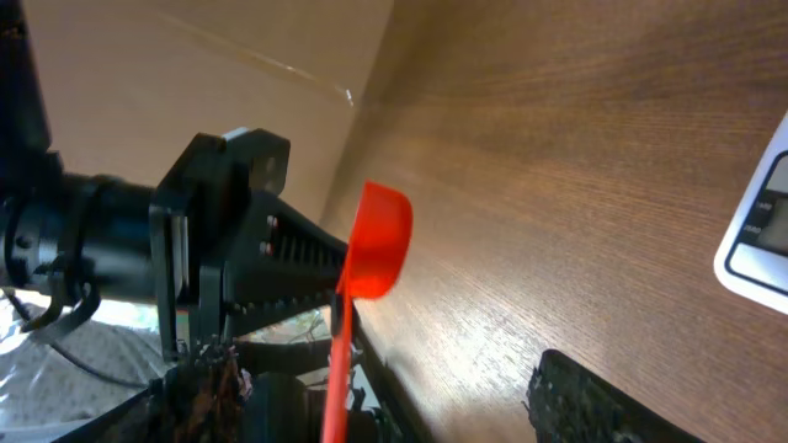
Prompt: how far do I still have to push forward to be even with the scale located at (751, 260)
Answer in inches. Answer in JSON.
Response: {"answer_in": 3.0}

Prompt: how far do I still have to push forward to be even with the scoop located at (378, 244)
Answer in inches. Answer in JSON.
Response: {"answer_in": 3.3}

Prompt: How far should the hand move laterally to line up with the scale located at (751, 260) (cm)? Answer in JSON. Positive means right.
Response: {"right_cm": 15.5}

